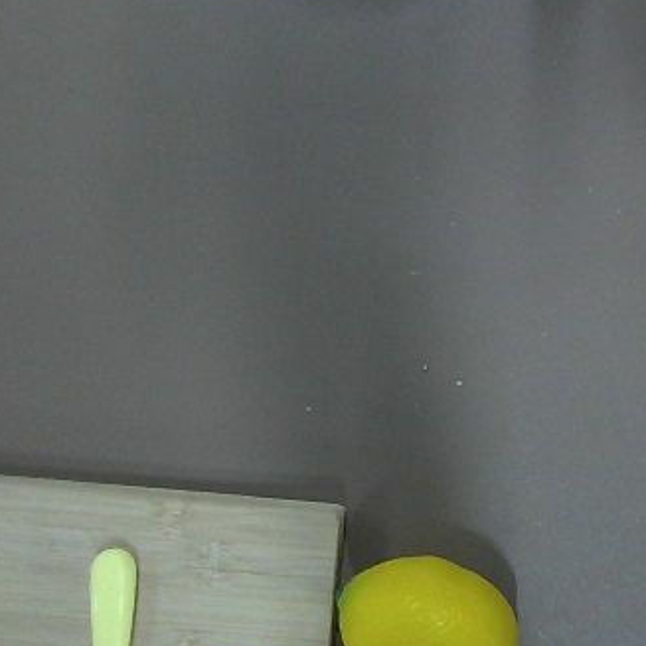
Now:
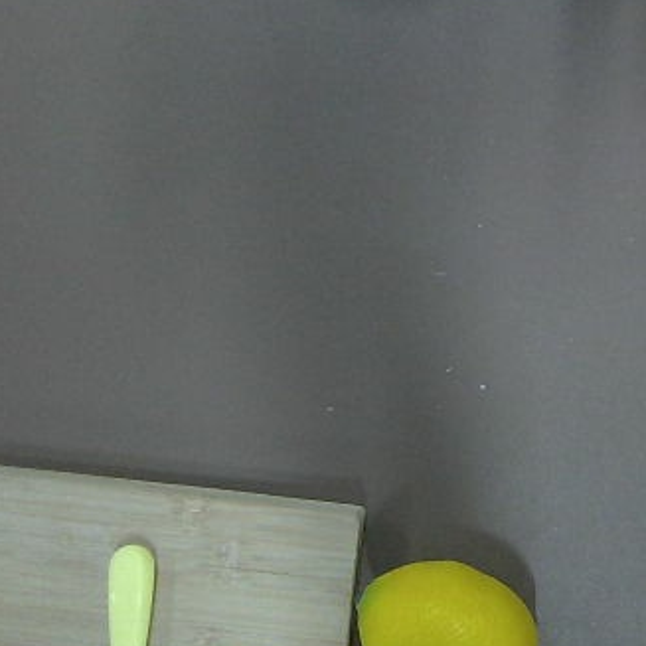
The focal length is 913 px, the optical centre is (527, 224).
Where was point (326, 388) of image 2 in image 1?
[305, 388]
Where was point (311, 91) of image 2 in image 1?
[283, 96]
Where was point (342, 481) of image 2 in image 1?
[322, 480]
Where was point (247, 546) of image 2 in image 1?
[229, 547]
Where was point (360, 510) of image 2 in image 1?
[340, 509]
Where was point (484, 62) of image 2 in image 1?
[454, 63]
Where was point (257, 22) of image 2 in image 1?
[229, 29]
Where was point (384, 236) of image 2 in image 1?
[358, 236]
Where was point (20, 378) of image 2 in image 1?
[1, 386]
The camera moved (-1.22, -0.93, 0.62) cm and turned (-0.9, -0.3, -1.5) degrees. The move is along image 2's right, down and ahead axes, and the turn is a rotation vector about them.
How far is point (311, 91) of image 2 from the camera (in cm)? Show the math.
Match in image 1: (283, 96)
Lens distortion: small
With the camera's turn undone = (283, 96) rotated by (0.9, 0.3, 1.5) degrees = (291, 75)
Parallax in x = 291 - 311 = -20 px
Pixels from centre = 291 - 527 = -236 px
Depth = (focal length * move right - pixels from centre * move ahead) / parallax = (913 * (-1.22) - (-236) * 0.62) / (-20) = (-1113.86 - (-146.32)) / (-20) = -967.54 / (-20) = 48.4 cm
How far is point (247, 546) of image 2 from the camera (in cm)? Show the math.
Match in image 1: (229, 547)
Lens distortion: small
With the camera's turn undone = (229, 547) rotated by (0.9, 0.3, 1.5) degrees = (228, 523)
Parallax in y = 523 - 546 = -23 px
Pixels from centre = 523 - 224 = 299 px
Depth = (focal length * move down - pixels from centre * move ahead) / parallax = (913 * (-0.93) - 299 * 0.62) / (-23) = (-849.09 - 185.38) / (-23) = -1034.47 / (-23) = 45.0 cm
